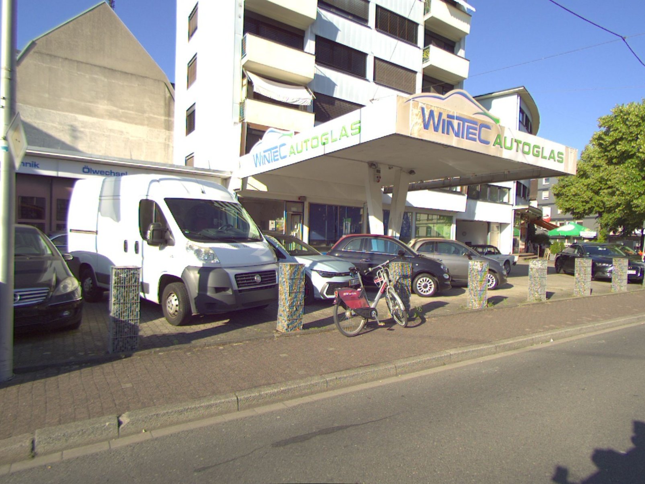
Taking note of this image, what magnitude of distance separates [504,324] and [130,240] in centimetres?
671

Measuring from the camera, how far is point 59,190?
47.2 ft

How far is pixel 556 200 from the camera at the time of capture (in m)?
47.9

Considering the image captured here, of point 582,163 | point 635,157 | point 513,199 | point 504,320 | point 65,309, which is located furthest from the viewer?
point 582,163

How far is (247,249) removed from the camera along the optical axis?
6689 mm

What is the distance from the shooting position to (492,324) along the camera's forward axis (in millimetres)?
6906

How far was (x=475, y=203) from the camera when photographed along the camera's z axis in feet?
88.0

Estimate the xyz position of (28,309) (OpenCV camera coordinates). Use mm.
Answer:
(-3833, 846, 5122)

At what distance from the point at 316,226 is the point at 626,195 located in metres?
20.0

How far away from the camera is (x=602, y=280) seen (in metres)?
14.8

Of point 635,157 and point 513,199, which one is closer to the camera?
point 635,157

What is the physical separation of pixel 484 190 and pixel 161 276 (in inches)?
1113

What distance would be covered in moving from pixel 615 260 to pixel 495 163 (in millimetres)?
4664

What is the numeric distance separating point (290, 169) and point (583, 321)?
11834mm

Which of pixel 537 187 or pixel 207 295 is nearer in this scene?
pixel 207 295

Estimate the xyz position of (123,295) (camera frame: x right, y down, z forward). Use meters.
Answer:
(-2.43, 0.63, 4.81)

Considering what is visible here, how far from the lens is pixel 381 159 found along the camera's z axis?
1397 cm

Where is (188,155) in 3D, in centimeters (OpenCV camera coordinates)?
(-775, -481, 2287)

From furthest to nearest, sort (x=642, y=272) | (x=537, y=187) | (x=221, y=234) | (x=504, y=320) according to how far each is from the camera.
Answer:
1. (x=537, y=187)
2. (x=642, y=272)
3. (x=504, y=320)
4. (x=221, y=234)

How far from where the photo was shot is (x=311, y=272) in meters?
8.05

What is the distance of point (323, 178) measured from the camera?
18912 mm

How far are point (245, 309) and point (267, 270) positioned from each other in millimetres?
810

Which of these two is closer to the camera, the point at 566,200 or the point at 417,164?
the point at 417,164
